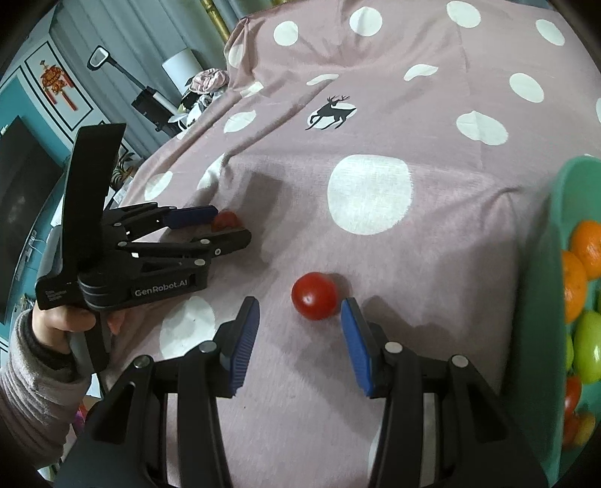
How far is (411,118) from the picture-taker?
8.61 inches

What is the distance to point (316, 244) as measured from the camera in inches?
7.03

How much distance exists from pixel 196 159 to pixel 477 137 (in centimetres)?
41.3

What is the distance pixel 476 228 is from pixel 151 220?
0.821ft

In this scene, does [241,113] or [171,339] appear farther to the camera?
[241,113]

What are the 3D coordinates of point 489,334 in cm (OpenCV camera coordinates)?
(9.0, 4.3, 7.7)

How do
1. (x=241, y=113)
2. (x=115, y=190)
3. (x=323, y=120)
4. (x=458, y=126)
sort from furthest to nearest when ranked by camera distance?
(x=115, y=190), (x=241, y=113), (x=323, y=120), (x=458, y=126)

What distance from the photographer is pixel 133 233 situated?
15.8 centimetres

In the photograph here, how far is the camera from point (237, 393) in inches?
5.17

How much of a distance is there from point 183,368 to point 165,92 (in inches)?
67.37

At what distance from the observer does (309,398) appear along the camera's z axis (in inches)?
4.59

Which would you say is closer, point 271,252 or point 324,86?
point 271,252

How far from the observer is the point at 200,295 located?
191mm

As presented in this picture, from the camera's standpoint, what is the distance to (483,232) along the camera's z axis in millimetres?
111

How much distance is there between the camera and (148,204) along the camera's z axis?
0.189m

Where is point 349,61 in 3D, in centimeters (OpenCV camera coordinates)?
(9.7, -37.6, 35.3)

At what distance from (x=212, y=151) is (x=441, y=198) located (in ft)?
1.121
